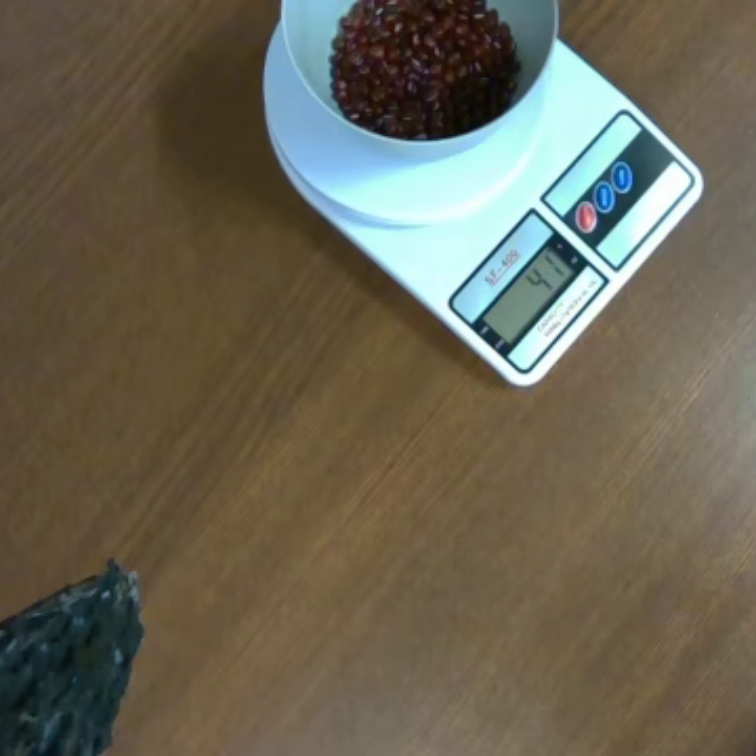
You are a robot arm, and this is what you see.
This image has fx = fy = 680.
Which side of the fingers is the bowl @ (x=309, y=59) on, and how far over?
Estimate: 7.3 cm to the left.
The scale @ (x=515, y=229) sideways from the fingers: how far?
About 2.5 cm to the right.
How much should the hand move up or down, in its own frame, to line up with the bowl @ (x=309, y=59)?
The gripper should go 6.7 cm up.
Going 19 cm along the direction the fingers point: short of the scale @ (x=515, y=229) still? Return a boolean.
True
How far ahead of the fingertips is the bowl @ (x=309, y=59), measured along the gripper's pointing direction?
Still 27.7 cm.
